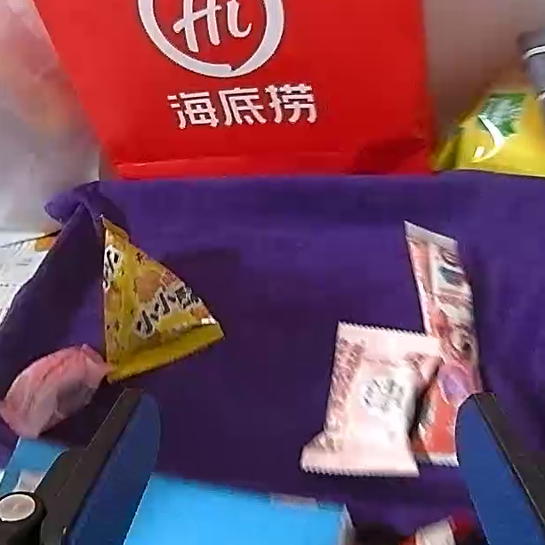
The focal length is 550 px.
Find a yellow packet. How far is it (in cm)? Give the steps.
Position in the image: (156, 313)
Opposite edges: (103, 300), (204, 301)
Apparent span = sqrt((204 - 103)**2 + (301 - 300)**2) = 101 px
Real span ~ 5.8 cm
Depth = focal length * real span / apparent span = 550 * 5.8 / 101 = 31.6 cm
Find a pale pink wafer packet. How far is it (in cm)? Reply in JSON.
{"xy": [373, 402], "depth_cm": 24.6}
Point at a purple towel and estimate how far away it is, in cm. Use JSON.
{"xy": [298, 233], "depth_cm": 35.3}
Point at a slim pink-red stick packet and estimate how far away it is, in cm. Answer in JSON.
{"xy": [444, 313], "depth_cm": 25.8}
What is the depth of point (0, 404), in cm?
27.2
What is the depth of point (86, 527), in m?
0.072
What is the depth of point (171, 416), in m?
0.280
